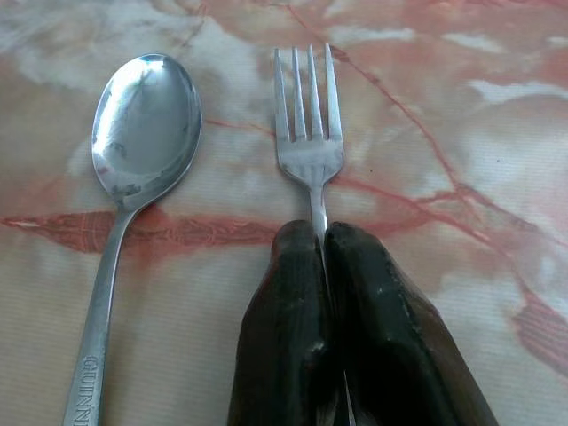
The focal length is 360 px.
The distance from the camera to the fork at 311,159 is 12.6cm.
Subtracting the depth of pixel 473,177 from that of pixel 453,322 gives -2.1cm.
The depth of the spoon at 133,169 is 12.4cm.
